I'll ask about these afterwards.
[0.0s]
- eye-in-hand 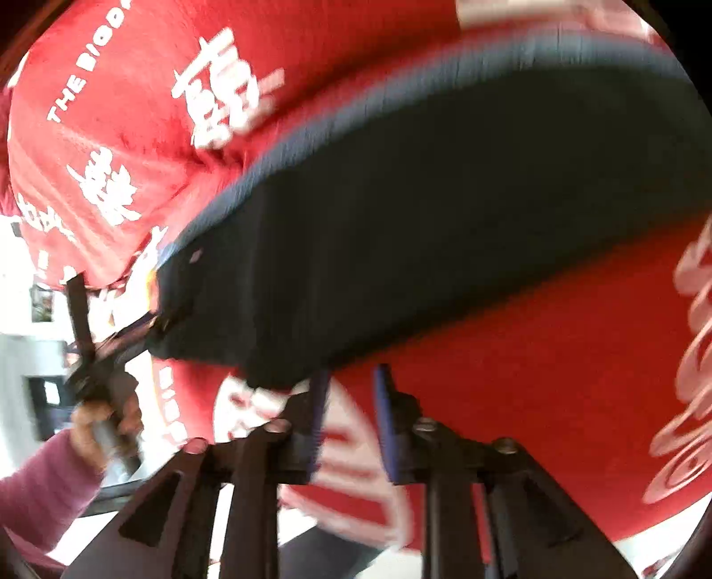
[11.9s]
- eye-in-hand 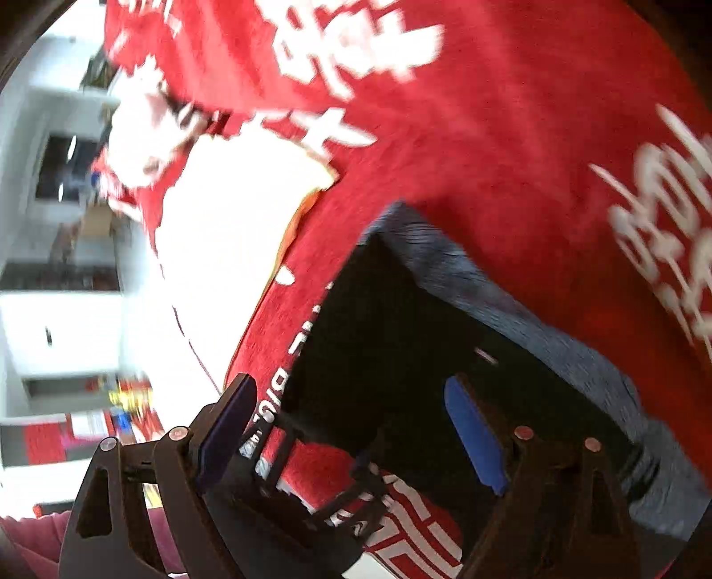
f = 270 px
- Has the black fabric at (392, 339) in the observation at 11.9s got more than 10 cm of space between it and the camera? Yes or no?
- yes
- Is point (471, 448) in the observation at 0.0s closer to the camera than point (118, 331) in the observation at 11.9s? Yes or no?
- yes
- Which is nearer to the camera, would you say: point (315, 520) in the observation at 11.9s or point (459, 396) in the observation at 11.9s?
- point (459, 396) in the observation at 11.9s
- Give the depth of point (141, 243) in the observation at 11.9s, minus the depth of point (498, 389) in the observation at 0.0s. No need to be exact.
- 204 cm
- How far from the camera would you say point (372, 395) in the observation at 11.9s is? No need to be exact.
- 21 cm
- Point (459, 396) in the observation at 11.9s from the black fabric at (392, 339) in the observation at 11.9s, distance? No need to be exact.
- 12 cm
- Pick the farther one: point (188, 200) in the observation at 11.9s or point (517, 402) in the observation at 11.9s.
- point (188, 200) in the observation at 11.9s
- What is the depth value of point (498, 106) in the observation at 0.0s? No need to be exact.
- 13 cm
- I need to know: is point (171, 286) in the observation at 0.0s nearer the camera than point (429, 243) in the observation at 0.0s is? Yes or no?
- no
